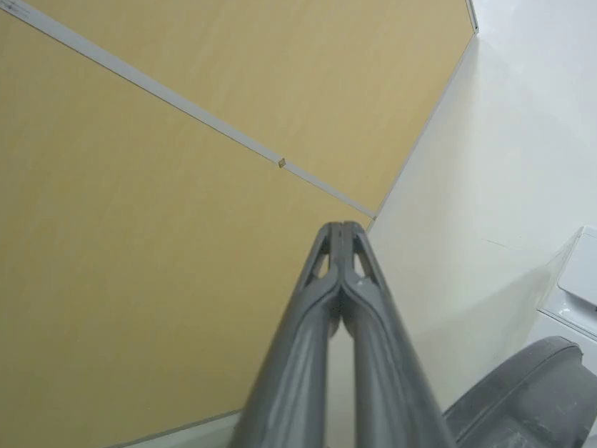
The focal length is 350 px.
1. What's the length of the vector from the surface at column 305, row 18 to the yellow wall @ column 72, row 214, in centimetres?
49.6 centimeters
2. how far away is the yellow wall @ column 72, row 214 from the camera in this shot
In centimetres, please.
54.3 centimeters
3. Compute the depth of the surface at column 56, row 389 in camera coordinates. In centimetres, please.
66.0 centimeters
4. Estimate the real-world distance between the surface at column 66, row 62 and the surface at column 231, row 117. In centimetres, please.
24.0 centimeters
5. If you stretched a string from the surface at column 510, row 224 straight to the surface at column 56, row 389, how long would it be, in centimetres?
110.1 centimeters
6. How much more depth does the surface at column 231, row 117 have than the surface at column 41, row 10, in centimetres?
21.6 centimeters
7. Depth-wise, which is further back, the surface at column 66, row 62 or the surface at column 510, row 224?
the surface at column 510, row 224
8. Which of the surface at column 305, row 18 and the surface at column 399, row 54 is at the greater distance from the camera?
the surface at column 399, row 54
